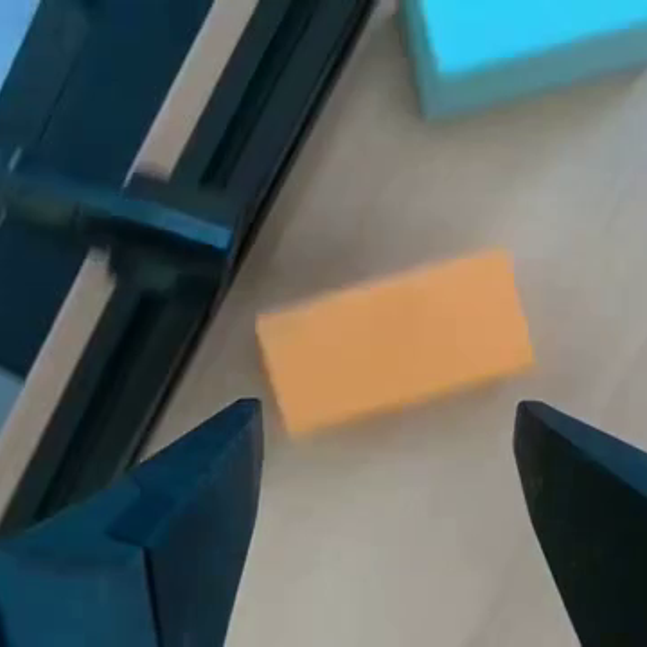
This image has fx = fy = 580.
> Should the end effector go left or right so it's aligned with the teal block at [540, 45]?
right
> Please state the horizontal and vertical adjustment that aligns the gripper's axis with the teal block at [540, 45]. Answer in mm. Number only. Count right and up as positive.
(28, 67)
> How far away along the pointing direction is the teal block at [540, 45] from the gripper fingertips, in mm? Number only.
28
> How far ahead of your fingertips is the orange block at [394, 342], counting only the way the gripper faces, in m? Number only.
0.026
